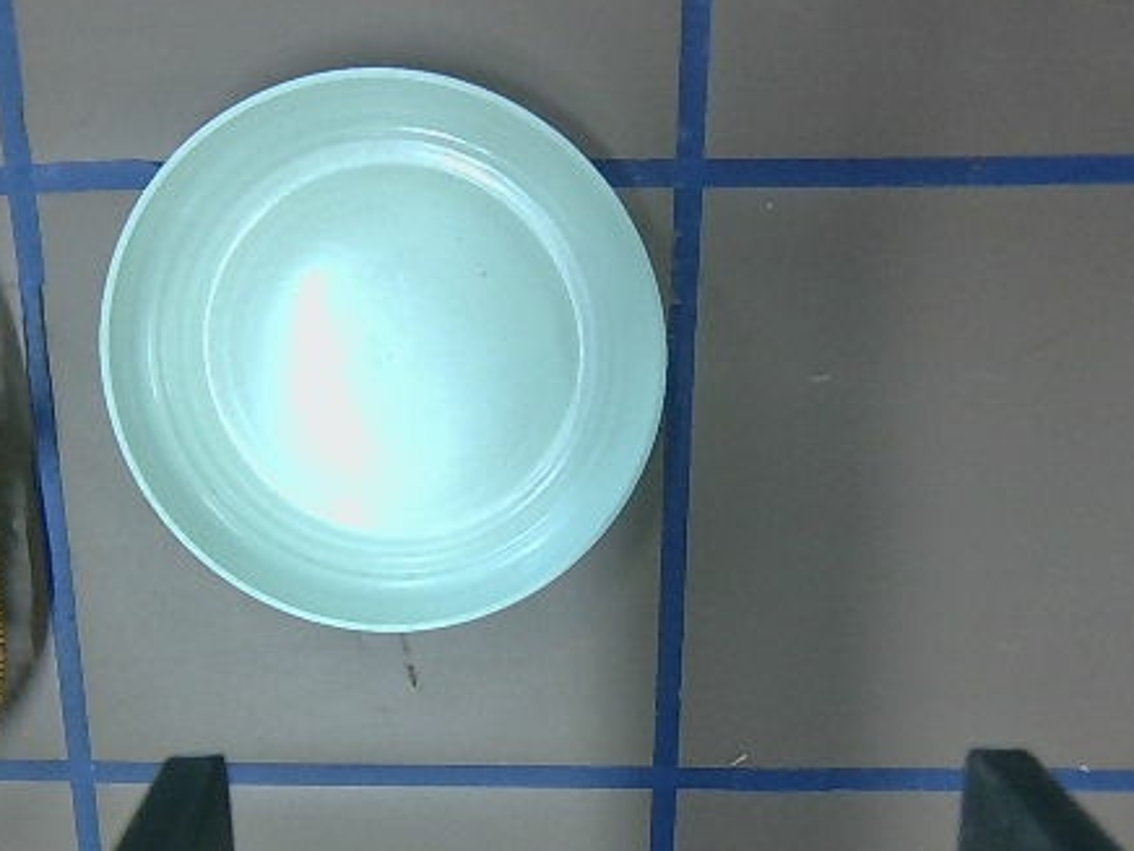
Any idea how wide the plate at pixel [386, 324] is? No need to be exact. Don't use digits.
Eight inches
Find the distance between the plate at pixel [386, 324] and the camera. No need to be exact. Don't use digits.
Seventeen inches
